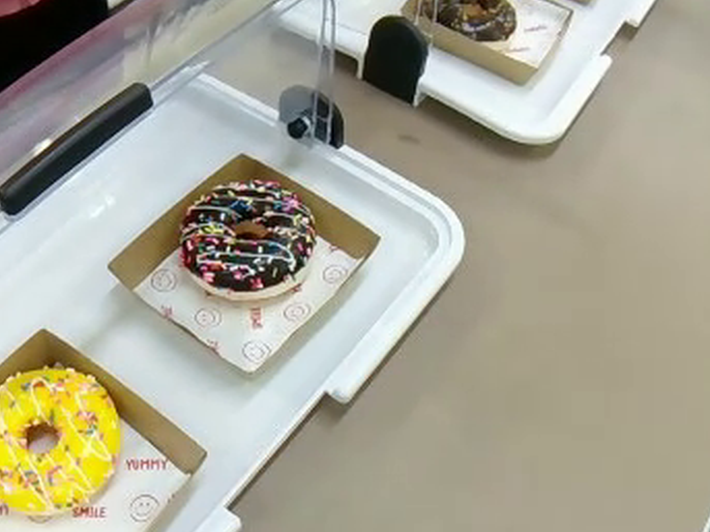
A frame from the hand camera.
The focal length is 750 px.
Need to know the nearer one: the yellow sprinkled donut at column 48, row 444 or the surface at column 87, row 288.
yellow sprinkled donut at column 48, row 444
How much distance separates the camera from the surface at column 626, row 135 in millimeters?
683
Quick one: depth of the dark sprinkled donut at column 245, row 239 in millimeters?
499
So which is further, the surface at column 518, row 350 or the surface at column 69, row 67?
surface at column 518, row 350
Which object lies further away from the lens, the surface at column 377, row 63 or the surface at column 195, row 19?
surface at column 377, row 63
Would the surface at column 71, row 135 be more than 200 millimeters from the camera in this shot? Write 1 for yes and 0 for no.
1
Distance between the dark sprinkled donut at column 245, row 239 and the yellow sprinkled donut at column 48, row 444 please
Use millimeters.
187
